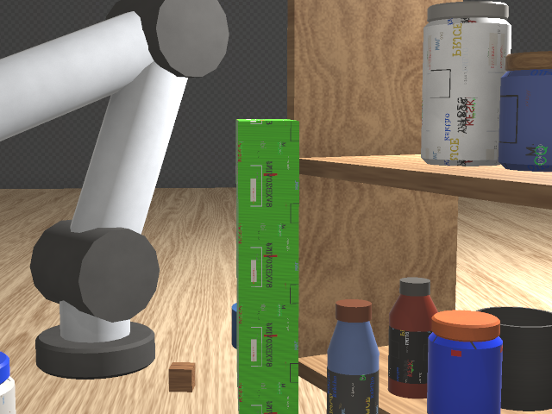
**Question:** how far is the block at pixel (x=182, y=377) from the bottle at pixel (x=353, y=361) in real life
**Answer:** 0.263 m

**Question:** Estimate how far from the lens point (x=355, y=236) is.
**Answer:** 0.980 m

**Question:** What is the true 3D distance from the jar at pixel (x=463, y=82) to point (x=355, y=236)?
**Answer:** 0.262 m

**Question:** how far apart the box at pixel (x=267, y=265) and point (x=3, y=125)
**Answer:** 0.343 m

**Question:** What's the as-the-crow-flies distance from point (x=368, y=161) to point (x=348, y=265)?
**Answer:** 0.160 m

